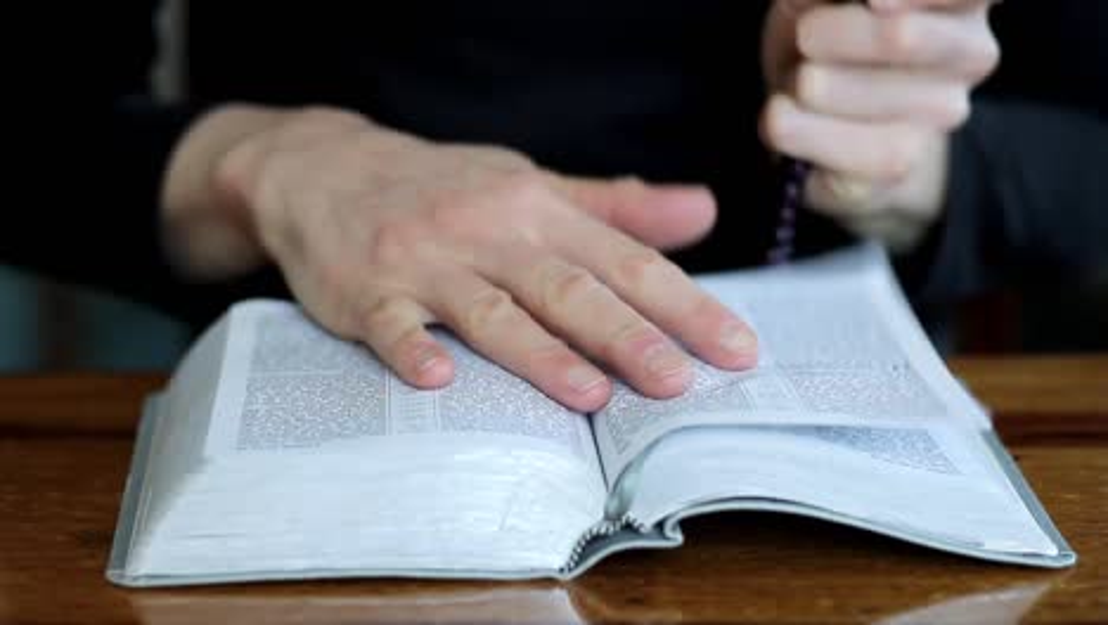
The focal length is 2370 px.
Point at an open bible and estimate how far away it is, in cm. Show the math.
Pixel: (548, 467)
Endpoints: (129, 481), (988, 424)
Apparent size = sqrt((988 - 129)**2 + (481 - 424)**2) = 861 px
Physical size ~ 27.0 cm
Depth = focal length * physical size / apparent size = 2370 * 27.0 / 861 = 74.3 cm
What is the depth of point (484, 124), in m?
1.094
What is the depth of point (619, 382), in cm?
79.8
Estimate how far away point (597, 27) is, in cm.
108.7
